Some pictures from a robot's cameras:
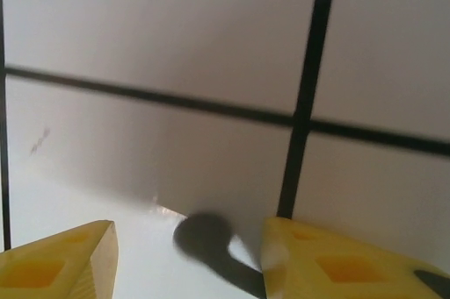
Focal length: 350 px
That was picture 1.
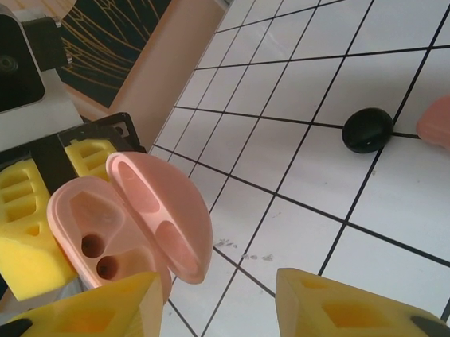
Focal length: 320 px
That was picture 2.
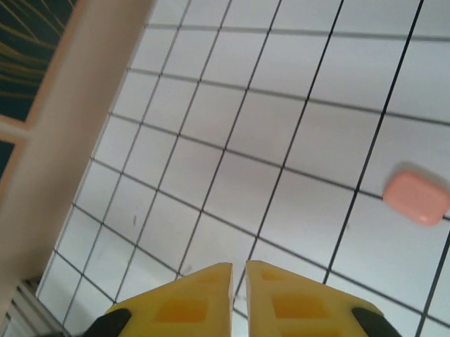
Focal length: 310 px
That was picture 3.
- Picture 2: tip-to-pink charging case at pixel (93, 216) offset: Left by 1.6 inches, up by 0.5 inches, forward by 0.6 inches.
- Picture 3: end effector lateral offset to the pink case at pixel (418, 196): Right by 7.5 inches.
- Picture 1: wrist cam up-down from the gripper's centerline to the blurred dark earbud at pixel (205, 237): Down by 0.3 inches.
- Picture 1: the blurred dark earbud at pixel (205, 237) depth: 4.0 inches.
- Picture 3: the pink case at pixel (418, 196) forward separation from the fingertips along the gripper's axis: 7.8 inches.
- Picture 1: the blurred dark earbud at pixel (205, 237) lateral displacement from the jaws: Right by 0.2 inches.
